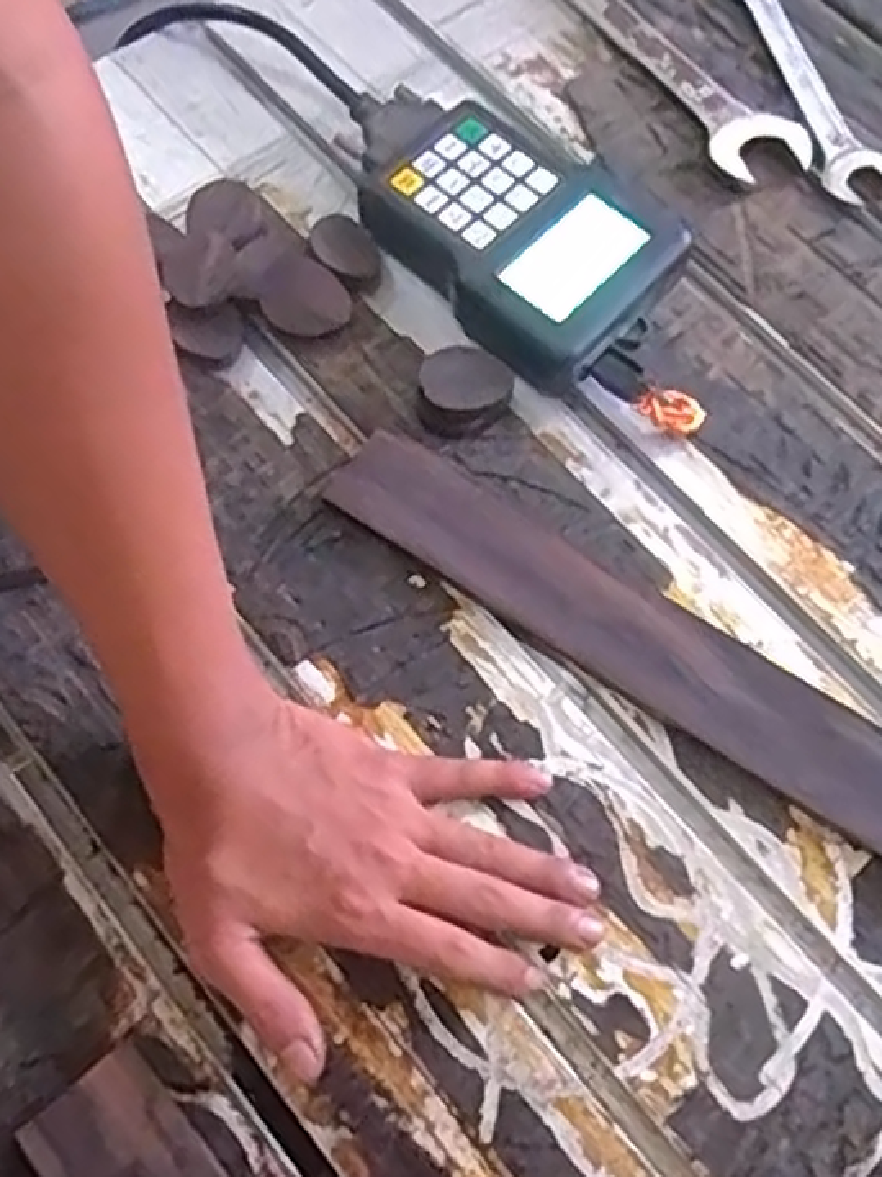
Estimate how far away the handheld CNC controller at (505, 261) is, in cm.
53.6
